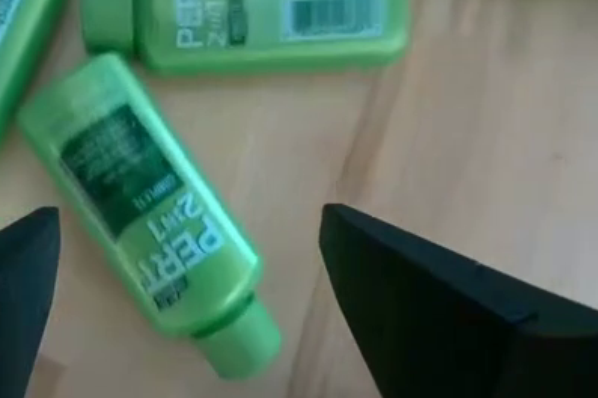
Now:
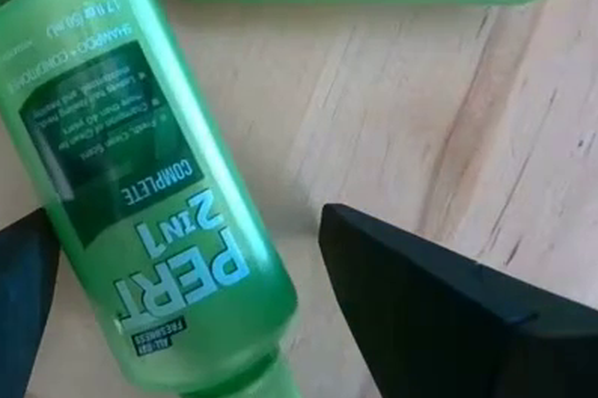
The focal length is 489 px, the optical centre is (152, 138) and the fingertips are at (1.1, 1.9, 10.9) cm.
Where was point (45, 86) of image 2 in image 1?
[74, 140]
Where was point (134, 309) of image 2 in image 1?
[153, 278]
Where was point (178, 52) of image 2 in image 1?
[155, 108]
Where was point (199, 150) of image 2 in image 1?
[179, 168]
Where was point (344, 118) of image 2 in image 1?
[272, 144]
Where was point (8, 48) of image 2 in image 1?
[46, 118]
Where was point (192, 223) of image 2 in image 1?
[181, 215]
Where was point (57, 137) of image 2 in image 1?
[86, 172]
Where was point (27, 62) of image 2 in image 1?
[60, 126]
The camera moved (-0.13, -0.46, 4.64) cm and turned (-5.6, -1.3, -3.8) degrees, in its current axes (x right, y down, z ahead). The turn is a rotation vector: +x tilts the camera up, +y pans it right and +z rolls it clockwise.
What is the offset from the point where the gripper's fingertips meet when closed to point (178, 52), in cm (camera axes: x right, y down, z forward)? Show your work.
In image 1: (155, 108)
Lens distortion: small, but there's too little parallax to triangulate reliably
Depth ≈ 9.4 cm
Right of the camera = (x − centre x) × depth / focal length = (178 − 152) × 9.4 / 489 = 0.5 cm
Down from the camera = (y − centre y) × depth / focal length = (52 − 138) × 9.4 / 489 = -1.7 cm
Offset = (right, down, depth) − fingertips = (0.5, -1.7, 9.4) − (1.1, 1.9, 10.9) = (-0.6, -3.6, -1.5) cm
Between the fingers? no
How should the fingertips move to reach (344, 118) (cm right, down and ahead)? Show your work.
In image 1: (272, 144)
Lens distortion: small
Without the rotation = (272, 144) rotated by (5.6, 1.3, 3.8) degrees = (285, 104)
Shift in x = 285 − 344 = -59 px
Pixels from centre = 285 − 152 = 133 px
Depth = (focal length × move right − pixels from centre × move ahead) / shift = (489 × (-0.13) − 133 × 4.64) / (-59) = (-63.57 − 617.12) / (-59) = -680.69 / (-59) = 11.5 cm
Right of the camera = (x − centre x) × depth / focal length = (344 − 152) × 11.5 / 489 = 4.5 cm
Down from the camera = (y − centre y) × depth / focal length = (118 − 138) × 11.5 / 489 = -0.5 cm
Offset = (right, down, depth) − fingertips = (4.5, -0.5, 11.5) − (1.1, 1.9, 10.9) = (3.4, -2.4, 0.6) cm
Between the fingers? no
